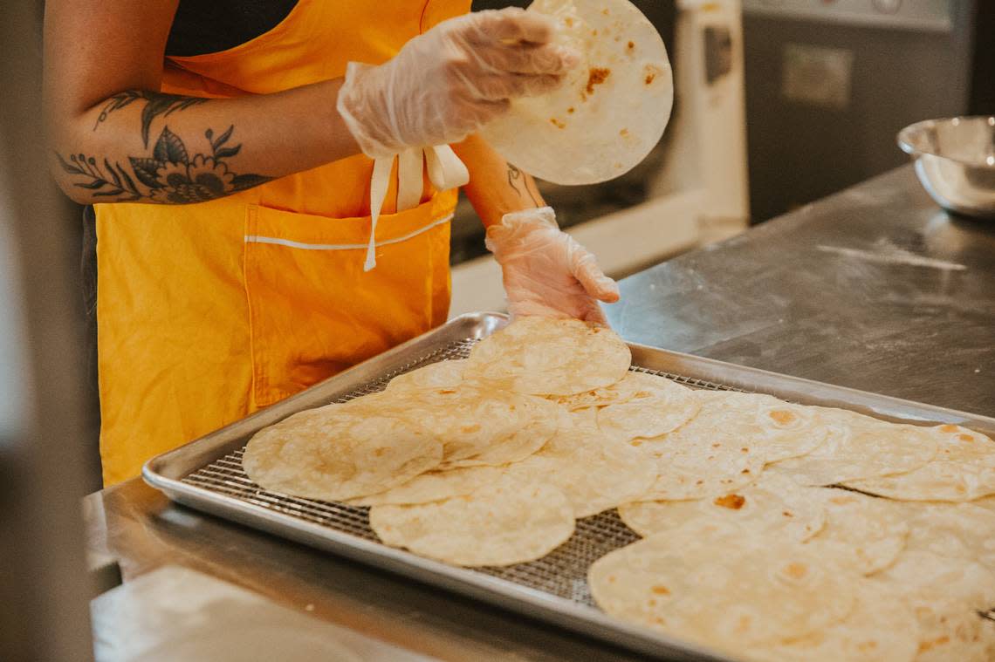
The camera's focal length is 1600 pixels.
width (the apron pocket) = 18.9cm
farther of the clear plastic glove located at (x=452, y=80) and the apron pocket = the apron pocket
the apron pocket located at (x=338, y=290) distance from the flour tortilla located at (x=723, y=585) = 46.3cm
